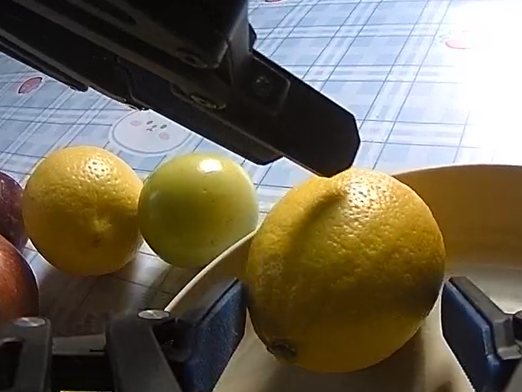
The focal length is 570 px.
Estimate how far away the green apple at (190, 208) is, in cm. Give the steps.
Physical size ≈ 4.8 cm
Edges: (145, 241), (244, 171)
Size in pixels = sqrt((244 - 145)^2 + (241 - 171)^2) = 121 px
Distance = focal length * physical size / size in pixels = 570 * 4.8 / 121 = 22.6 cm
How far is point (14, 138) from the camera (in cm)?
35.3
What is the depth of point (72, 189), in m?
0.213
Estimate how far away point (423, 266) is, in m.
0.136
